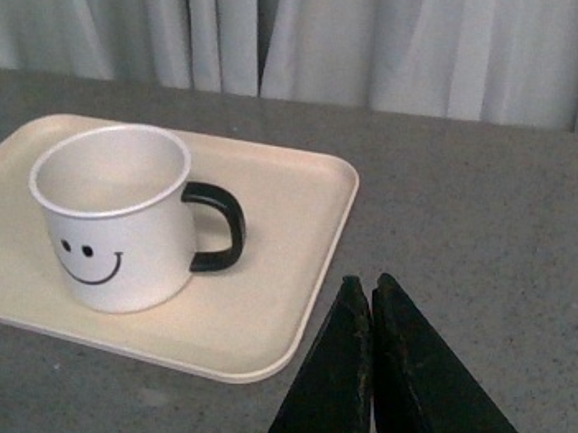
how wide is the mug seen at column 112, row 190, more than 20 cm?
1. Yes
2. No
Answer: 2
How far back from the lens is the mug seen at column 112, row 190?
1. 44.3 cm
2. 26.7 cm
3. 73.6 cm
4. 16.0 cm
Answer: 1
